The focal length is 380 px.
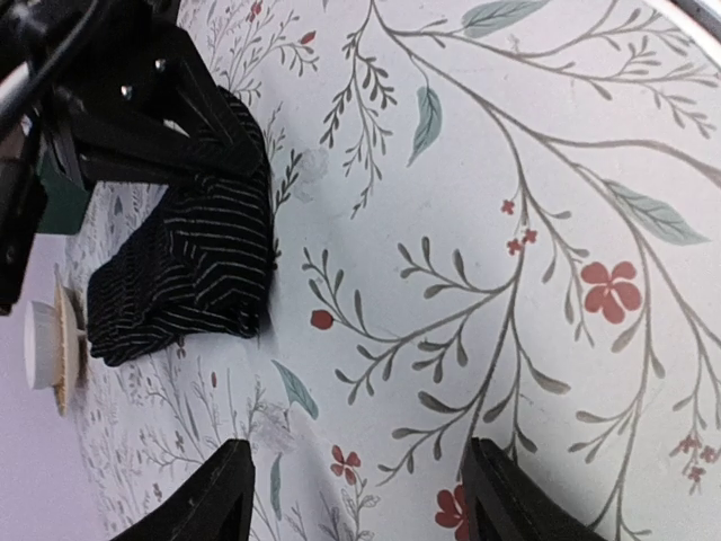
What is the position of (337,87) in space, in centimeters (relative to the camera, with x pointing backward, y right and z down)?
(-14.7, -0.8, -7.3)

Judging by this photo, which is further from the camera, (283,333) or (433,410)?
(283,333)

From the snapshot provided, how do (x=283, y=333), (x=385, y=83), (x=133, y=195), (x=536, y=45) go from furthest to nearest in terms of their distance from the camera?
(x=133, y=195)
(x=283, y=333)
(x=385, y=83)
(x=536, y=45)

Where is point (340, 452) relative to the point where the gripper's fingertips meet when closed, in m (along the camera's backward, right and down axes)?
(-0.034, -0.006, 0.016)

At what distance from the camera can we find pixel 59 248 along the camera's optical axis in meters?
0.571

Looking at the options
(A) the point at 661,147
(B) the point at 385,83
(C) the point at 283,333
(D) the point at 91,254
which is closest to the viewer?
(A) the point at 661,147

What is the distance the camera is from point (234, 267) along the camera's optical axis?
0.142 meters

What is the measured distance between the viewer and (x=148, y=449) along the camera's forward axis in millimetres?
243

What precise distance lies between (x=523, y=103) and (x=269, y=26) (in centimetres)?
16.0

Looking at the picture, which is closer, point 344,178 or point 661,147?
point 661,147

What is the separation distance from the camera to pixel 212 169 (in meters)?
0.146

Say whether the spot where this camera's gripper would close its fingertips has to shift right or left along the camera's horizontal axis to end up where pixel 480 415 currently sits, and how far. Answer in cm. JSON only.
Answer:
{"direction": "right", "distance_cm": 3.4}

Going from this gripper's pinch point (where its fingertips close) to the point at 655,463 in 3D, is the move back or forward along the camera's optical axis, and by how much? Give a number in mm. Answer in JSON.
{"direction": "back", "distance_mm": 27}

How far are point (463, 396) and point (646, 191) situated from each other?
0.074 metres

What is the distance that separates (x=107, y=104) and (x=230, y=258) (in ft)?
0.257

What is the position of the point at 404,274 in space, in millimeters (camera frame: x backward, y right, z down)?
(-119, 15, 3)

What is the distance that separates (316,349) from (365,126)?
0.084 metres

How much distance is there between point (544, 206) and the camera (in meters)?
0.093

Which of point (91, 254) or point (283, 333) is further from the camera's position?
point (91, 254)

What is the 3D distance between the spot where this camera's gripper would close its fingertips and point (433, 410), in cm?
2.7

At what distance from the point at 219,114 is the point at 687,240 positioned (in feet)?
0.563

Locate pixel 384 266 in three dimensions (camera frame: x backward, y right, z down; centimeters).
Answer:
(-12.4, 0.9, 0.1)

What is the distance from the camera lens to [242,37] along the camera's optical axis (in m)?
0.207

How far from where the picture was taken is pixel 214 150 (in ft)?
0.473

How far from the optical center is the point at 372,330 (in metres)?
0.124

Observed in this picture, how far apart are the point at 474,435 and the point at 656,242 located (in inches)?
2.79

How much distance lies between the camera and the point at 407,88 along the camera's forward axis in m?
0.125
